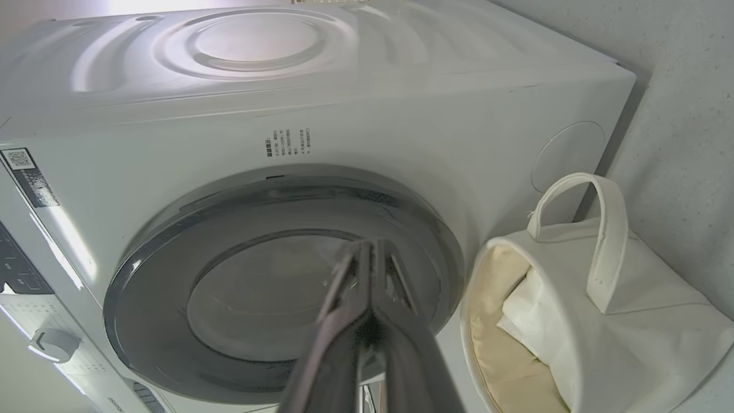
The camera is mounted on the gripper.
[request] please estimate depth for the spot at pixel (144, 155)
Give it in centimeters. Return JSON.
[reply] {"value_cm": 32.8}
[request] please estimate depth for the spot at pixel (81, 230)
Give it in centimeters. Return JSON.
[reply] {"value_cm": 35.8}
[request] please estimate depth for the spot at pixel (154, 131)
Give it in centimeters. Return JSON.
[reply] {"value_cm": 32.1}
